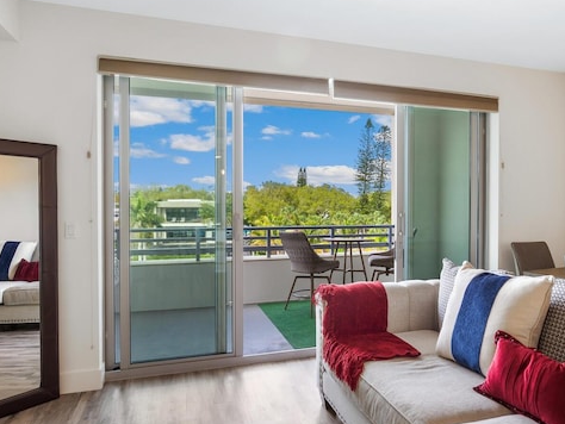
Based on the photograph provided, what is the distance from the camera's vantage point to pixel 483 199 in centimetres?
391

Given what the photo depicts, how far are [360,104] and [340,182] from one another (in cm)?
195

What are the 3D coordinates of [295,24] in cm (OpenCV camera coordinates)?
(9, -136, 301)

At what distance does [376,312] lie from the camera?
7.93ft

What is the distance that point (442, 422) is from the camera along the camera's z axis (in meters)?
1.49

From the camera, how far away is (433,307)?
257 centimetres

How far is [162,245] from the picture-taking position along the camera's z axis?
3126mm

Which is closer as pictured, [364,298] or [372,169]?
[364,298]

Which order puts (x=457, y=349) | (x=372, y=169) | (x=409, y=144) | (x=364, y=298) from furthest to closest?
1. (x=372, y=169)
2. (x=409, y=144)
3. (x=364, y=298)
4. (x=457, y=349)

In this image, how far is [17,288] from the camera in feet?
8.54

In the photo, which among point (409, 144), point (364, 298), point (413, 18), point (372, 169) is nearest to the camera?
point (364, 298)

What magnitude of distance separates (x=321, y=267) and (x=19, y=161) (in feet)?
10.2

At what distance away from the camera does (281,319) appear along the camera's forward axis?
4.61 m

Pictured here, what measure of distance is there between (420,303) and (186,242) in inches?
68.1

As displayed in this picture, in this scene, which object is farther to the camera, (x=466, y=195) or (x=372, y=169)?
(x=372, y=169)

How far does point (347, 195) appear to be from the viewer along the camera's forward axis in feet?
23.9

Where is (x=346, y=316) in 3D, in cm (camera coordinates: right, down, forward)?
(37, 60, 236)

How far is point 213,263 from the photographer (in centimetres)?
324

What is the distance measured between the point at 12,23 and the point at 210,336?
96.6 inches

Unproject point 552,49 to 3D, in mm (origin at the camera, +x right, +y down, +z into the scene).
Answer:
(2277, -1370, 3410)

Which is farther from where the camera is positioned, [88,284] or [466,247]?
[466,247]

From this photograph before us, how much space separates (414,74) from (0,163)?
309cm

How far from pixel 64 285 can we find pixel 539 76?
4.45 m
